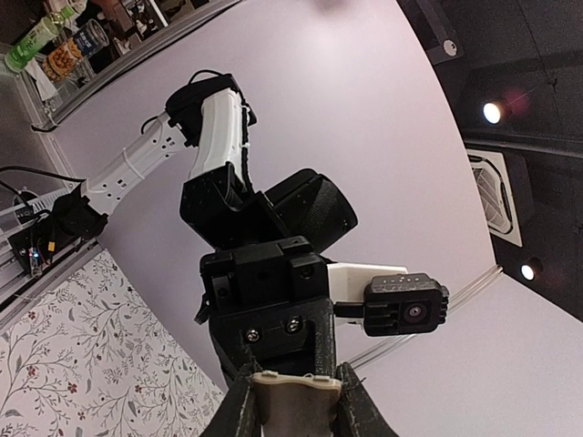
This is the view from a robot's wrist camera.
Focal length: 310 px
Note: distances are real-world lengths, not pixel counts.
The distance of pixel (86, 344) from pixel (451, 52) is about 323 cm.
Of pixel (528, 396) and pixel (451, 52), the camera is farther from pixel (451, 52).
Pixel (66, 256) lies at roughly 50 cm from the camera.
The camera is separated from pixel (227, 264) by 16 cm.
